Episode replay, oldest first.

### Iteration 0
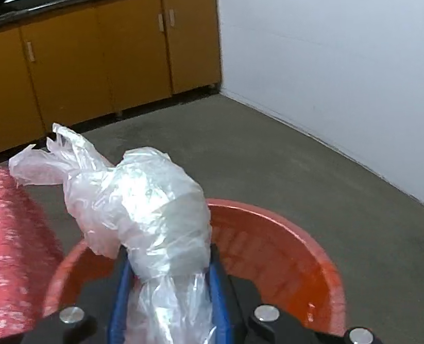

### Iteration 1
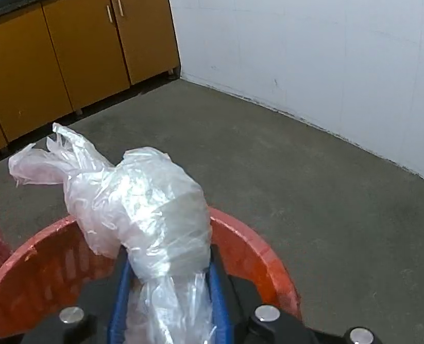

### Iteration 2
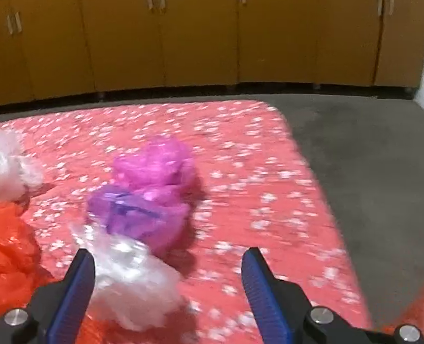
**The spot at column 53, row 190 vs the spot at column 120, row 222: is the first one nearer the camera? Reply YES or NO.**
NO.

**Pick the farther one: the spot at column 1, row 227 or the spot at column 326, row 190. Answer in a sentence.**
Between the spot at column 1, row 227 and the spot at column 326, row 190, the one lying at greater depth is the spot at column 326, row 190.

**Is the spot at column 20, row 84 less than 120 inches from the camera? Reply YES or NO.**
YES.

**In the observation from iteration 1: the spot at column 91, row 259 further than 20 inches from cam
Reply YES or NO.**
NO.

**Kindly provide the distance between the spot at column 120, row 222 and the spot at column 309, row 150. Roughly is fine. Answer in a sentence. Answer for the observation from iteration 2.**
In the real scene, the spot at column 120, row 222 and the spot at column 309, row 150 are separated by 45 inches, point to point.

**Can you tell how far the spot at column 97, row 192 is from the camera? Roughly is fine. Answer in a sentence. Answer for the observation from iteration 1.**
From the look of it, the spot at column 97, row 192 is 5 inches from the camera.

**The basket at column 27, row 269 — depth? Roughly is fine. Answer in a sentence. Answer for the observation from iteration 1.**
The distance from the camera to the basket at column 27, row 269 is 11 inches.

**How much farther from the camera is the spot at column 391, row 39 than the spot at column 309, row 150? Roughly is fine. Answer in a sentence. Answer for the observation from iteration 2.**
The depth offset of the spot at column 391, row 39 relative to the spot at column 309, row 150 is 8 inches.

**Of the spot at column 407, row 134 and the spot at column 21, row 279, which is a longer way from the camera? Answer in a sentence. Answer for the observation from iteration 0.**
Between the spot at column 407, row 134 and the spot at column 21, row 279, the greater distance from the camera belongs to the spot at column 407, row 134.

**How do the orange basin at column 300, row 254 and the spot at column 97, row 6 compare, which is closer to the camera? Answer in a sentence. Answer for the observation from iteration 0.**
From the camera's viewpoint, the closer of the orange basin at column 300, row 254 and the spot at column 97, row 6 is the orange basin at column 300, row 254.

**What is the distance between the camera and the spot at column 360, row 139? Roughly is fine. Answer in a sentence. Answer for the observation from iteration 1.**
Measured from the camera, the spot at column 360, row 139 is 47 inches away.

